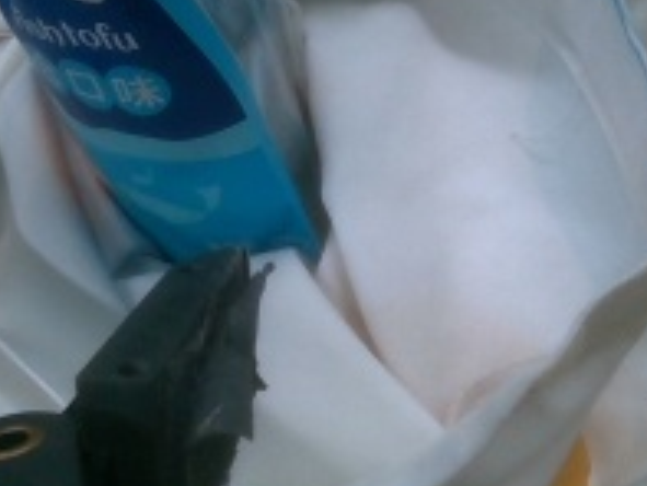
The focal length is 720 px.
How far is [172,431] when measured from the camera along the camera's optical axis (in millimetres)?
70

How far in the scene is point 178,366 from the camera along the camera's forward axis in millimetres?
74

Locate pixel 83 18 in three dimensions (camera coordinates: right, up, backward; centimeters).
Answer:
(-5.1, 4.9, -16.0)

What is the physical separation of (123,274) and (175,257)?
17 mm

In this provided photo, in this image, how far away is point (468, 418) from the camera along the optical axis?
141 millimetres

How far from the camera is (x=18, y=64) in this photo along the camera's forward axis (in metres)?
0.305

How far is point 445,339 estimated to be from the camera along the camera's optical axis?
0.190 metres

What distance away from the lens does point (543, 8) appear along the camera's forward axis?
0.637ft

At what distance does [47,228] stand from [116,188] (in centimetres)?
3.0

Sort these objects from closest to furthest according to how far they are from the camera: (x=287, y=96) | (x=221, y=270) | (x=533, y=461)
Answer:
(x=221, y=270) → (x=533, y=461) → (x=287, y=96)

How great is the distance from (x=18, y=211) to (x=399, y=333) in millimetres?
138

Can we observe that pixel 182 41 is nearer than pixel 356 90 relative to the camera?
Yes

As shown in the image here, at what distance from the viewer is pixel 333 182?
0.209 metres

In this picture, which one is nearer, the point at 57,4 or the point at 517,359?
the point at 57,4

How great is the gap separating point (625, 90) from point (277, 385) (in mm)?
116

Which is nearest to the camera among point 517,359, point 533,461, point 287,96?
point 533,461

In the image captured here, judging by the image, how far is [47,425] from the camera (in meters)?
0.069

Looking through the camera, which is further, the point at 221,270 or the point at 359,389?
the point at 359,389

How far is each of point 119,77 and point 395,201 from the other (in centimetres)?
8.1

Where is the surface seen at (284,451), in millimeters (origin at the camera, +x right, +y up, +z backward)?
(-10, -55, -190)

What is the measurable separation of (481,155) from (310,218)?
5.3 cm

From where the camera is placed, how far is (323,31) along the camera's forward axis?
0.725 ft

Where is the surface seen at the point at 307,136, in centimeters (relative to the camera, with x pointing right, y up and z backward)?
(-0.4, 3.2, -21.4)
